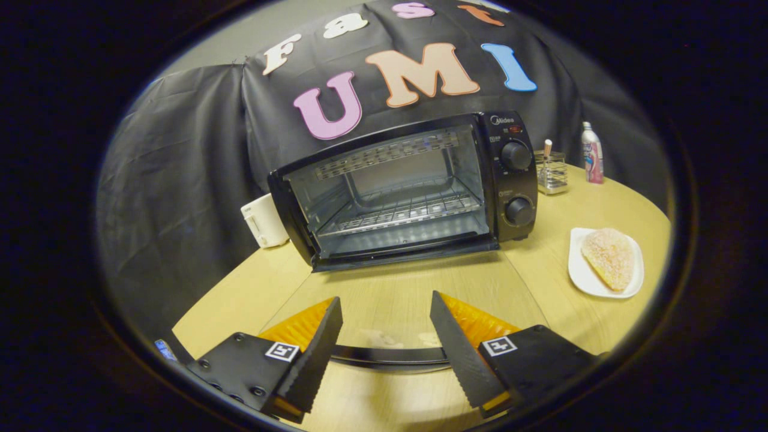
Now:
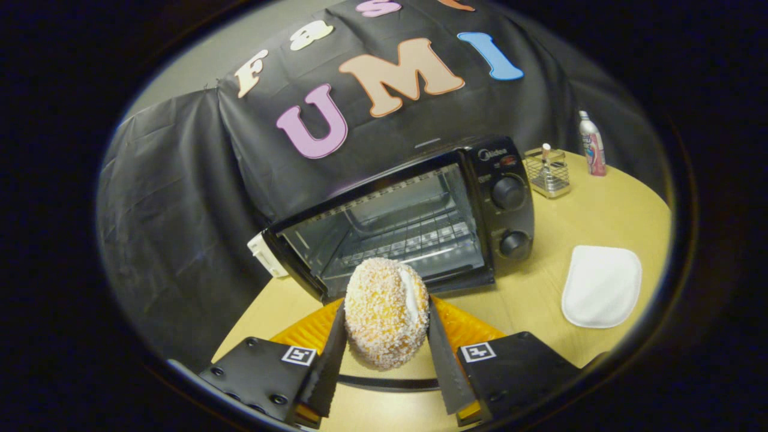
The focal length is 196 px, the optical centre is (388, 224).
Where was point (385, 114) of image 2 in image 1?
[400, 105]
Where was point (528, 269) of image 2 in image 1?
[530, 245]
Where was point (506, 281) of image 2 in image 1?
[509, 253]
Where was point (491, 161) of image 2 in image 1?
[500, 126]
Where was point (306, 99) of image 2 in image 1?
[327, 83]
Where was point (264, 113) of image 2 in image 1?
[284, 91]
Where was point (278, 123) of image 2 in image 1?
[295, 102]
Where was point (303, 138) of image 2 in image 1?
[316, 118]
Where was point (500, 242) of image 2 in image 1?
[505, 206]
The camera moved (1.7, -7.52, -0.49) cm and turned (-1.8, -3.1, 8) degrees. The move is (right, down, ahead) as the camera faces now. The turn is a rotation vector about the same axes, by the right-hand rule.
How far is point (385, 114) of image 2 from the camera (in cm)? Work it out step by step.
Same point in image 1: (400, 105)
Lens distortion: too large to triangulate
Depth ≈ 55.0 cm
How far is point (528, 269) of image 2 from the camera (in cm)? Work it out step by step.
Same point in image 1: (530, 245)
Lens distortion: too large to triangulate
Depth ≈ 21.9 cm
